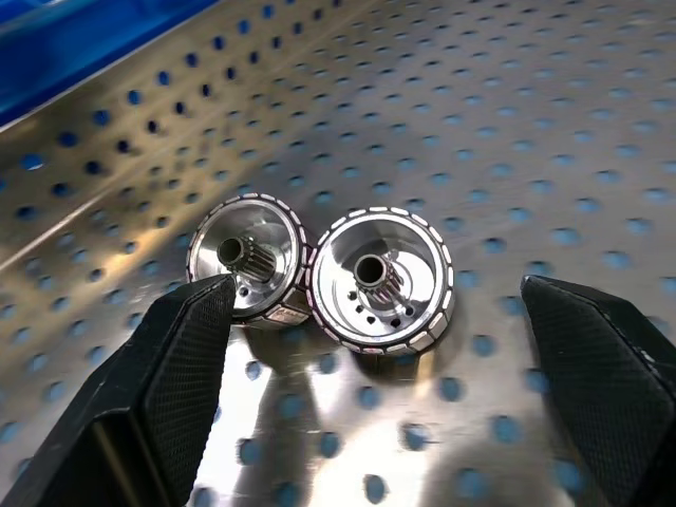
[request] Give the depth of pixel 606,198 relative to the camera. In mm, please. Reply in plain English.
[reply] The camera's distance to pixel 606,198 comes out to 127 millimeters.
[request] Measure pixel 606,198 to pixel 522,123, straight line. In mm, please. Reply in plain English.
[reply] Pixel 522,123 lies at a distance from pixel 606,198 of about 44 millimeters.
[request] Pixel 112,271 — depth? In mm, please. Reply in plain English.
[reply] From the look of it, pixel 112,271 is 156 millimeters from the camera.
